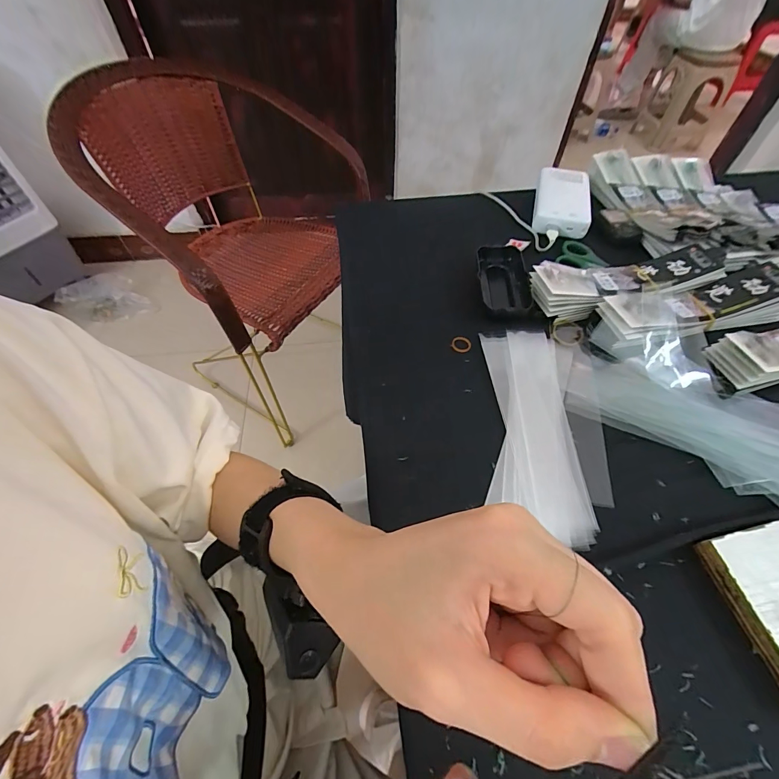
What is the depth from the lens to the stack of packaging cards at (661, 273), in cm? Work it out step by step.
Opposite edges: (531, 294), (724, 272)
True size across the view ≈ 21.2 cm
Size in pixels = √((724 − 531)² + (294 − 272)²) = 194 px
Focal length ≈ 370 px
Depth = focal length × true size ÷ size in pixels = 370 × 21.2 ÷ 194 = 40.4 cm
